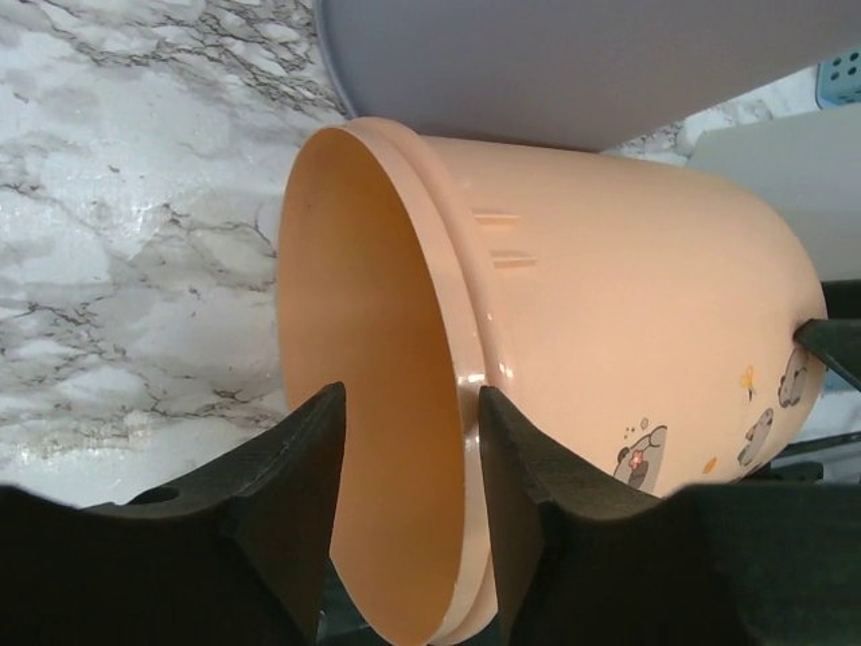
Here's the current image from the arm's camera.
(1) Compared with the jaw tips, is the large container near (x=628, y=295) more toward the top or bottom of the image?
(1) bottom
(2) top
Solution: 2
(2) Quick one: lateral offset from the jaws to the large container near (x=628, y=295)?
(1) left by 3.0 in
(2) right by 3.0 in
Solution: 2
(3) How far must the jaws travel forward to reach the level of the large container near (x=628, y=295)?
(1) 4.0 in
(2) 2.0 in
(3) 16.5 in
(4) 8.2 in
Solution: 2
